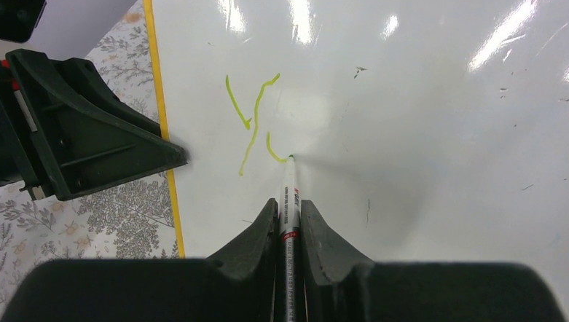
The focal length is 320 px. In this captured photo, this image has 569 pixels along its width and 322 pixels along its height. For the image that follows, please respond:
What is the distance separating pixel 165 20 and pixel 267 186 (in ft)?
0.40

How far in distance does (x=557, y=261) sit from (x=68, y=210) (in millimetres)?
500

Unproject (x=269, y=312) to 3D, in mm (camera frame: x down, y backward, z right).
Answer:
(42, -86, -4)

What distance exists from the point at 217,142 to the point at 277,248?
0.405 feet

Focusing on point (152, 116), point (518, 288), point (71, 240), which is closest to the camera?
point (518, 288)

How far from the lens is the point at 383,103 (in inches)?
6.91

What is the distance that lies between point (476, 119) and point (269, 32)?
12.2 cm

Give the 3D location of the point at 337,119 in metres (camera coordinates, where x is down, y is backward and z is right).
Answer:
(-0.025, -0.187, 0.032)

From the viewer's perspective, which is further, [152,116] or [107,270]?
[152,116]

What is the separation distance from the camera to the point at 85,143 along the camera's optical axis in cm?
21.9

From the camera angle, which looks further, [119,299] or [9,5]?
[9,5]

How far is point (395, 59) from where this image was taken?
16.5 centimetres

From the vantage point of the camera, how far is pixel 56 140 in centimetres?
21.2

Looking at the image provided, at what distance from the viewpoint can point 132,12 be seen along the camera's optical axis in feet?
1.99

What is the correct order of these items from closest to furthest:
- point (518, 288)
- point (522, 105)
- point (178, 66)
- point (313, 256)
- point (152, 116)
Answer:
point (518, 288), point (313, 256), point (522, 105), point (178, 66), point (152, 116)

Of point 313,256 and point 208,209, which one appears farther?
point 208,209

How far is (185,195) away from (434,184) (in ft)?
0.59

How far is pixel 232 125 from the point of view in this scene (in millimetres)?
210

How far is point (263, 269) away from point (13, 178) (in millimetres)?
249

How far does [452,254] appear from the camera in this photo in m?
0.20

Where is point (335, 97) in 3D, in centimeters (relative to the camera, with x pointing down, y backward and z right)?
(-3.7, -18.2, 3.0)

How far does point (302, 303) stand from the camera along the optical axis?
9.3cm

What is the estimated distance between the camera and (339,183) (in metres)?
0.20
